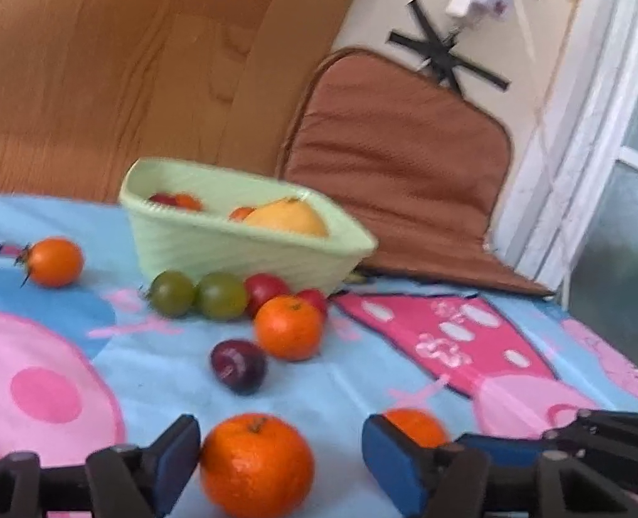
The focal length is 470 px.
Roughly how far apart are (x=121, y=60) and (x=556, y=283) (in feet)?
2.23

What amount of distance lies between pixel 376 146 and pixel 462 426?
40.2cm

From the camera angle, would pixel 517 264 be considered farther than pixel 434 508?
Yes

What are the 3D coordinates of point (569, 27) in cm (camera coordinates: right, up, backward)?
(43.8, 41.5, -66.2)

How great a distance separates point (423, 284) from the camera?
45.5cm

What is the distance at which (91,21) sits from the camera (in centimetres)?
37.0

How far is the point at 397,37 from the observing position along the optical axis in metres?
0.54

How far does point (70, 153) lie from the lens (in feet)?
1.40

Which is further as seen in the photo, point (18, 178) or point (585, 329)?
point (585, 329)

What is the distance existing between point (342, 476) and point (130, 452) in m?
0.12

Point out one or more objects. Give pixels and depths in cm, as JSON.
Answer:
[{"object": "green basket", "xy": [213, 249], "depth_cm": 28.1}]

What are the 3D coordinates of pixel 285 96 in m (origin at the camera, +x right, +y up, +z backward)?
(-0.036, 0.186, -0.513)

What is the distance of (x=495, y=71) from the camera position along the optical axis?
2.089ft

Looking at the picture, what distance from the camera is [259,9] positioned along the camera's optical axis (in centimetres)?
43.8

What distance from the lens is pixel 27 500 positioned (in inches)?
2.58

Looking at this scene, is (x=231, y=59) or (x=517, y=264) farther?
(x=517, y=264)

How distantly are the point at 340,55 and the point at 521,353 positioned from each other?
375 millimetres

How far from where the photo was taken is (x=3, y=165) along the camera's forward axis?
0.39 m
